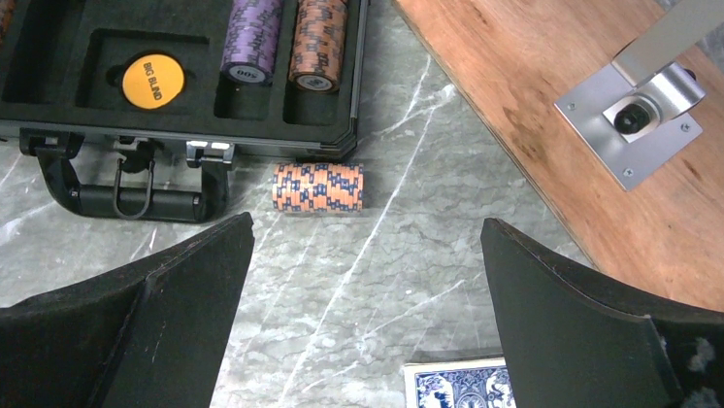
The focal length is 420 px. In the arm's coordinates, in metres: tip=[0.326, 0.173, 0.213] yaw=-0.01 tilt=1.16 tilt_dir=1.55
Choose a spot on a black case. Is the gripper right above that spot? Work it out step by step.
Black case: at (43, 99)
Spot straight below the gripper: (367, 266)
Gap right in the image ≈ -0.260 m
Gap up in the image ≈ 0.125 m
Image right, in the arm's axes = (cos(yaw), sin(yaw)) = (cos(-0.01), sin(-0.01)) = (1.000, -0.010)
Image up, in the arm's axes = (-sin(yaw), cos(yaw)) = (0.010, 1.000)
Move = gap right × image right + gap up × image up = -0.260 × (1.000, -0.010) + 0.125 × (0.010, 1.000) = (-0.259, 0.128) m
New position = tip + move = (0.326, 0.173) + (-0.259, 0.128) = (0.067, 0.301) m
Length of the move = √((-0.259)² + 0.128²) = 0.289 m
Lined up (within 0.02 m)? 0.289 ≥ 0.02, so no
